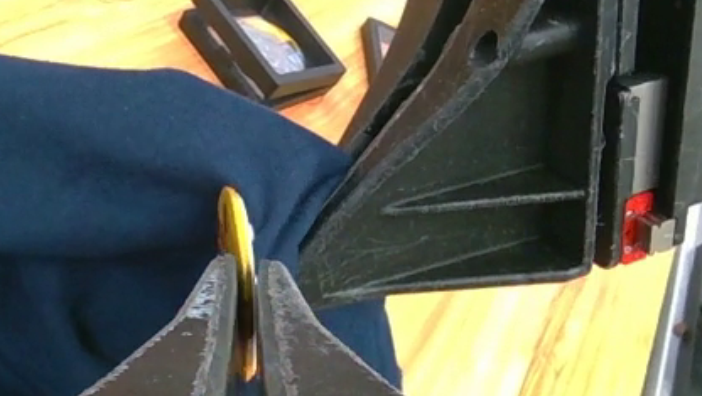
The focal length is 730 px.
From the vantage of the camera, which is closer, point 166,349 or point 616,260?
point 166,349

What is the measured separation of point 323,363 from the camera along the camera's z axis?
93mm

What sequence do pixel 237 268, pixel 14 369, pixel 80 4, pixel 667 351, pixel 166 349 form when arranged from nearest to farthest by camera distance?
pixel 166 349 → pixel 237 268 → pixel 14 369 → pixel 80 4 → pixel 667 351

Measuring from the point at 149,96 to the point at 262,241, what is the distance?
0.06m

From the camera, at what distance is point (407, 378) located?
0.34 metres

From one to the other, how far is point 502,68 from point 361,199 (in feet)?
0.14

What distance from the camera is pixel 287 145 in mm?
183

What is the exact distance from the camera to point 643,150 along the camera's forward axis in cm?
17.8

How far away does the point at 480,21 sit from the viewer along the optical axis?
0.559 ft

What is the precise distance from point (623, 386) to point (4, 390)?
0.34 metres

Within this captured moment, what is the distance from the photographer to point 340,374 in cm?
8.9

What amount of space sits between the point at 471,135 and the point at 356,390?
0.353ft

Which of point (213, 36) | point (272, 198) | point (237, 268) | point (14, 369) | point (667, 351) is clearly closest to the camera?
point (237, 268)

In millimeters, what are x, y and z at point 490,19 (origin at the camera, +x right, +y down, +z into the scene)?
(30, -40, 168)

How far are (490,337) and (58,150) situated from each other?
0.26 meters

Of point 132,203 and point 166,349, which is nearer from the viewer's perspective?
point 166,349

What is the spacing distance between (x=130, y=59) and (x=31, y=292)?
0.17 metres

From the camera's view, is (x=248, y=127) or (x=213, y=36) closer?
(x=248, y=127)

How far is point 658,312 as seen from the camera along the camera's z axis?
0.50 m

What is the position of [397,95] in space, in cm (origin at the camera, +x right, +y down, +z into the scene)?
(1.1, -2.6, 18.8)

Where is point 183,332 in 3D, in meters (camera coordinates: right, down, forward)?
(-0.024, 0.019, 0.100)

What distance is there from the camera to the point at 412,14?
0.19 metres

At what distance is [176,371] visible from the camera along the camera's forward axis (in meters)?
0.09
